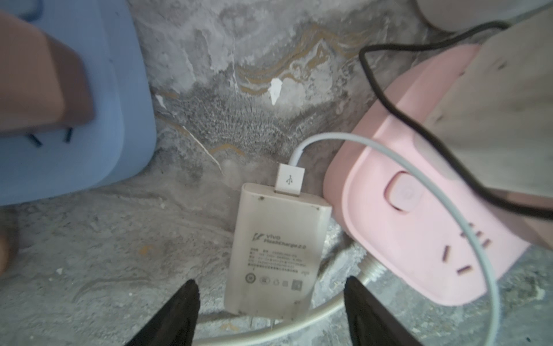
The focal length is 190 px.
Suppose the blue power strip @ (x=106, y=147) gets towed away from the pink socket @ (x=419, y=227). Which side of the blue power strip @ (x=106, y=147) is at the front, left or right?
Left

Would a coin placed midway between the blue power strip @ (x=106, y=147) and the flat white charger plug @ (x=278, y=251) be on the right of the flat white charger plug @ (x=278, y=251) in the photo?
No

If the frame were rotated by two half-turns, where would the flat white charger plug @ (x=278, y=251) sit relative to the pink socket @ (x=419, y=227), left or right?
Left

